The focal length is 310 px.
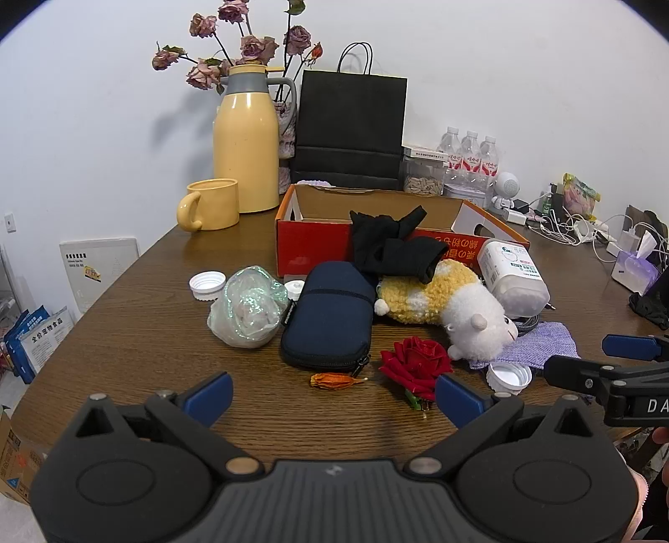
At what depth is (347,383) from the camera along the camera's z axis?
22.6cm

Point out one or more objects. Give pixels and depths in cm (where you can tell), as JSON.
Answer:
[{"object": "crumpled clear bag", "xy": [246, 313]}, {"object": "black paper bag", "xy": [351, 125], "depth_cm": 65.5}, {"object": "yellow mug", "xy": [209, 205], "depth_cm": 48.1}, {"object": "cotton-swab tub", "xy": [514, 275], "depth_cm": 28.3}, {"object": "yellow thermos", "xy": [246, 138], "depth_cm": 51.6}, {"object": "open red cardboard box", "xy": [309, 246], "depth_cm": 34.4}]

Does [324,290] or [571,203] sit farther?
[571,203]

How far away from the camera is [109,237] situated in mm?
873

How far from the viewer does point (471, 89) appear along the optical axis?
0.677 m

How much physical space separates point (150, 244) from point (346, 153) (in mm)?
703

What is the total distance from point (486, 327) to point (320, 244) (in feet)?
0.651

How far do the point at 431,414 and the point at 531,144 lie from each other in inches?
38.24

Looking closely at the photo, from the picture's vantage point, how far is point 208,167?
2.593ft

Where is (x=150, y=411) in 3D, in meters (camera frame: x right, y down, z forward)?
(-0.056, 0.034, 0.078)

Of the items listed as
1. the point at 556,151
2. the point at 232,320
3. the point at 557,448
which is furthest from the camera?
the point at 556,151

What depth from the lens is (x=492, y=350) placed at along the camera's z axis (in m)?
0.229

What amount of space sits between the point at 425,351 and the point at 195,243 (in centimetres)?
39.3

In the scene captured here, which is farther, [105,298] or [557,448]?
[105,298]

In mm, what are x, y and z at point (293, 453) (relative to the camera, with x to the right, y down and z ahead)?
(-26, 96, 179)

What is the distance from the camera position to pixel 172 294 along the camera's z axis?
0.324 metres

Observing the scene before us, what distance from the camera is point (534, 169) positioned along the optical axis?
79.5 centimetres

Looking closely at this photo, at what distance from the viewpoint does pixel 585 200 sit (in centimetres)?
79.7
